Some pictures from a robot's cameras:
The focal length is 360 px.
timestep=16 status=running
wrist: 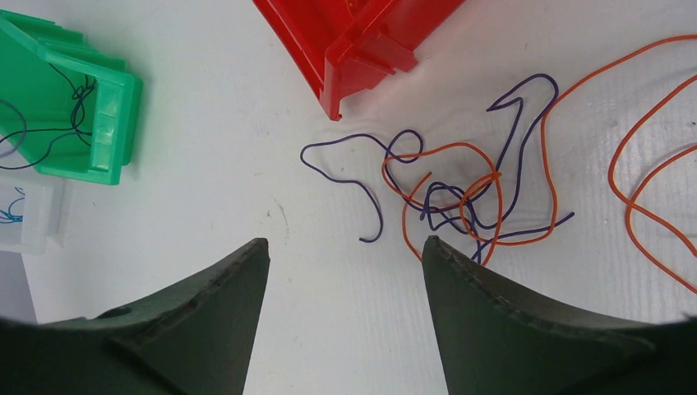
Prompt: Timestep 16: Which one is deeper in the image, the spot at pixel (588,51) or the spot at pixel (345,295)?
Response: the spot at pixel (345,295)

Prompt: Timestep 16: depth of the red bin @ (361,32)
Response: 16.1 centimeters

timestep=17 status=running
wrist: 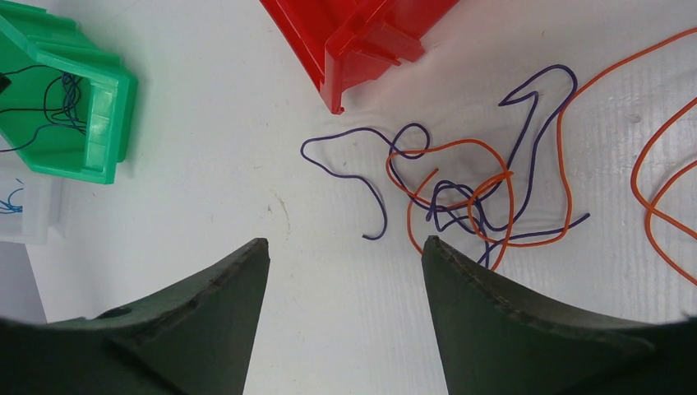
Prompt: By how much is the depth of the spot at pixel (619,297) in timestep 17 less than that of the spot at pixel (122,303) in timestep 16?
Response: 27.4 centimeters

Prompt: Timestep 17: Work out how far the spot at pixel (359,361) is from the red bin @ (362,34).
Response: 24.4 centimeters

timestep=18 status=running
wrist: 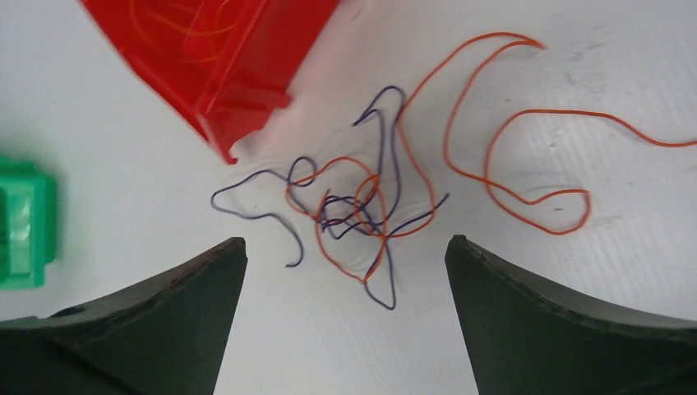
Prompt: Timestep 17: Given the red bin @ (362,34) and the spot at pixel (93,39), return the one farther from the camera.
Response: the spot at pixel (93,39)

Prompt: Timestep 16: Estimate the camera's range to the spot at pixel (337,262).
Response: 28.3 centimeters

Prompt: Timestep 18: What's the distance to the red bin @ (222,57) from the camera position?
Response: 18.6 centimeters

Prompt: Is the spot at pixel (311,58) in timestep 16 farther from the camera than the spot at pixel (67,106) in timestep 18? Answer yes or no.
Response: no

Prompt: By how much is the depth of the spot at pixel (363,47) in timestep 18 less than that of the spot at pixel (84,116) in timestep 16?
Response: 17.8 centimeters

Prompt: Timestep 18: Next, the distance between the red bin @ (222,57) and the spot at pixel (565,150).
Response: 19.8 centimeters

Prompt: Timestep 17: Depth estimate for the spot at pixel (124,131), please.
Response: 37.2 centimeters

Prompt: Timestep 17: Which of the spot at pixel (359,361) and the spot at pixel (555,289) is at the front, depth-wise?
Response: the spot at pixel (555,289)

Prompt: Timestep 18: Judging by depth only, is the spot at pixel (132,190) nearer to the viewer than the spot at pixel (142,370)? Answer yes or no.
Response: no

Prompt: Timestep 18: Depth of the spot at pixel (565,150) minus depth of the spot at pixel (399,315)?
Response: -5.5 centimeters

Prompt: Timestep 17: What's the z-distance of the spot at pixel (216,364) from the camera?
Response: 8.9 centimeters

